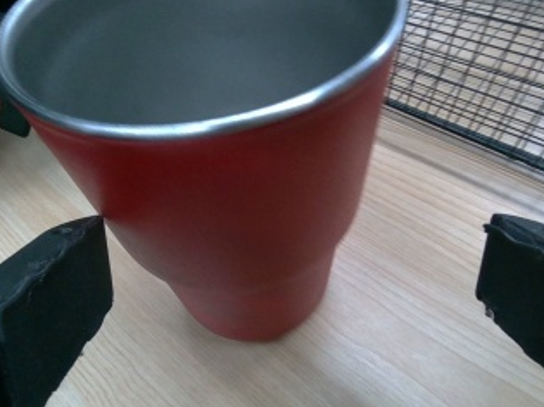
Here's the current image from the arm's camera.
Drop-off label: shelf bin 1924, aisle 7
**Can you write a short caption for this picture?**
A red metal cup stands on a pale wooden surface between two dark gripper fingers.

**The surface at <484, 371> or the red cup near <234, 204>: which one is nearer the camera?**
red cup near <234, 204>

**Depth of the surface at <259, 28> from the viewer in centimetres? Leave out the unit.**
11.9

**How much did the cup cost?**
I can't tell from the photo what the cup cost.

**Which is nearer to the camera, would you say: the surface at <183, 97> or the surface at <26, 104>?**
surface at <26, 104>

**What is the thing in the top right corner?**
A black wire mesh

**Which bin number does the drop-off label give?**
The label gives bin number 1924.

